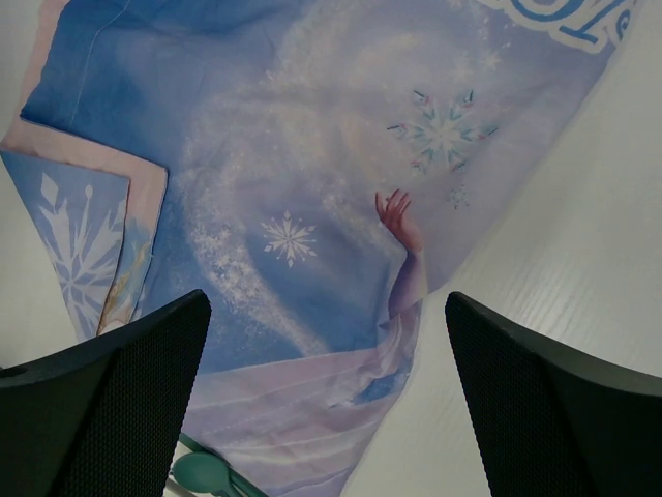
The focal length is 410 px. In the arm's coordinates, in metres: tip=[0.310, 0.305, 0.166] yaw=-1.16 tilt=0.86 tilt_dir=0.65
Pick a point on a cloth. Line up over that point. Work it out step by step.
Cloth: at (343, 142)
Going straight down, the gripper lands at: (380, 266)
Error right in the image ≈ -0.027 m
Error up in the image ≈ 0.087 m
Image right, in the arm's axes = (cos(yaw), sin(yaw)) = (cos(-1.16), sin(-1.16)) = (0.399, -0.917)
Image up, in the arm's axes = (-sin(yaw), cos(yaw)) = (0.917, 0.399)
Move = error right * image right + error up * image up = -0.027 * (0.399, -0.917) + 0.087 * (0.917, 0.399) = (0.069, 0.059) m
New position = tip + move = (0.310, 0.305) + (0.069, 0.059) = (0.379, 0.364) m
Length of the move = sqrt(0.069^2 + 0.059^2) = 0.091 m
Lined up before the move (within 0.02 m)? 0.091 >= 0.02, so no
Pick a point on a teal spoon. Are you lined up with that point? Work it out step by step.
Teal spoon: at (199, 471)
Going straight down, the gripper lands at: (380, 266)
Error right in the image ≈ -0.143 m
Error up in the image ≈ -0.171 m
Image right, in the arm's axes = (cos(yaw), sin(yaw)) = (cos(-1.16), sin(-1.16)) = (0.399, -0.917)
Image up, in the arm's axes = (-sin(yaw), cos(yaw)) = (0.917, 0.399)
Move = error right * image right + error up * image up = -0.143 * (0.399, -0.917) + (-0.171) * (0.917, 0.399) = (-0.214, 0.063) m
New position = tip + move = (0.310, 0.305) + (-0.214, 0.063) = (0.096, 0.368) m
Length of the move = sqrt((-0.214)^2 + 0.063^2) = 0.223 m
Lined up (within 0.02 m)? 0.223 >= 0.02, so no
